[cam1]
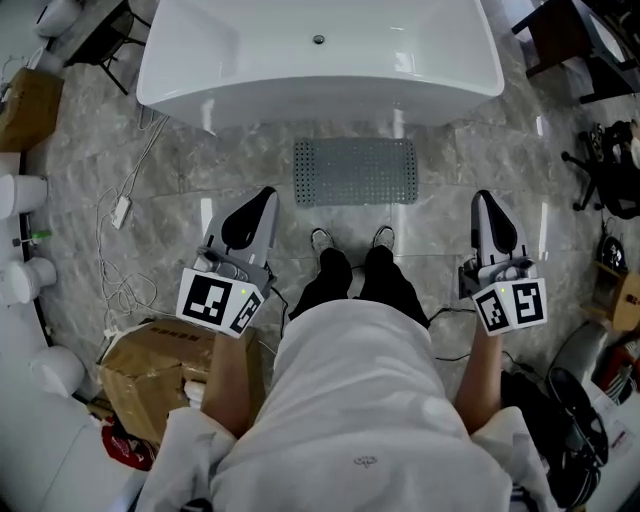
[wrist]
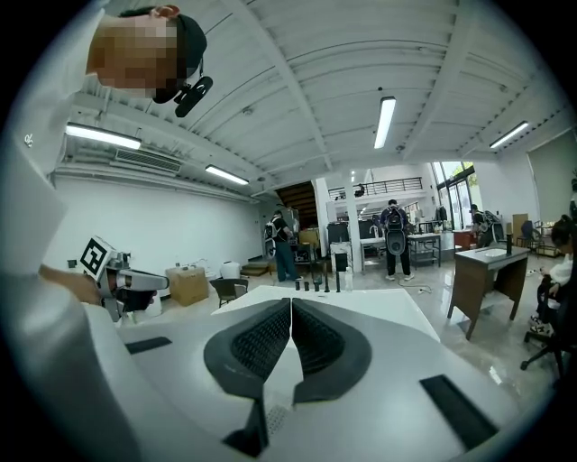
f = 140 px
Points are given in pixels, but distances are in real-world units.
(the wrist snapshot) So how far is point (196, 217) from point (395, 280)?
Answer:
Approximately 14.7 ft.
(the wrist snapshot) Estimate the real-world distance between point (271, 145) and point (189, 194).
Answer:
Approximately 7.2 ft.
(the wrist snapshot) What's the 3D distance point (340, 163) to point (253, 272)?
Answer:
Approximately 12.2 ft.
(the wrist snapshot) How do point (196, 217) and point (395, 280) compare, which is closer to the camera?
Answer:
Point (395, 280).
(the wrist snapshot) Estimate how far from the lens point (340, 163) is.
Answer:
Approximately 10.0 ft.
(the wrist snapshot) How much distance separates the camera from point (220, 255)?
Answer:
Approximately 11.1 ft.
